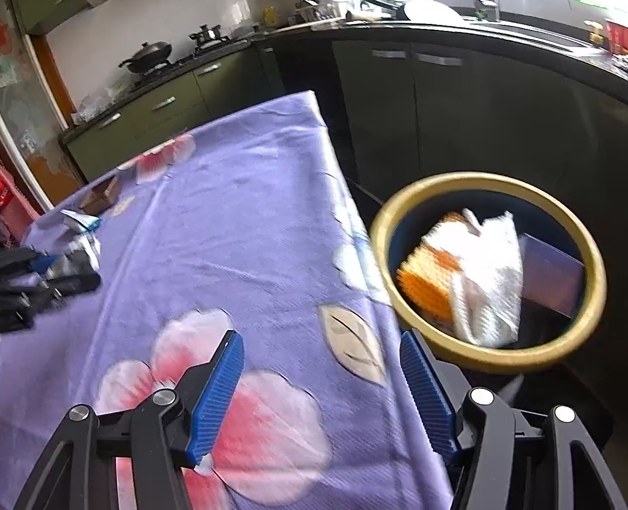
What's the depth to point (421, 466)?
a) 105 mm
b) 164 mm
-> a
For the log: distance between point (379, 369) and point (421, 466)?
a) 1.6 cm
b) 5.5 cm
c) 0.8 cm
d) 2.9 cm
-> b
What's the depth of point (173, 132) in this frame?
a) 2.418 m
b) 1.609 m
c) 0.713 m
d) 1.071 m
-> b
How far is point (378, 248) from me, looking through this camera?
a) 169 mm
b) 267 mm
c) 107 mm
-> b
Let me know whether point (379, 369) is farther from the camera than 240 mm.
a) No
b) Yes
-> a
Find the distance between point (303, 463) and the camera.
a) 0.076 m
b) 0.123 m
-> b
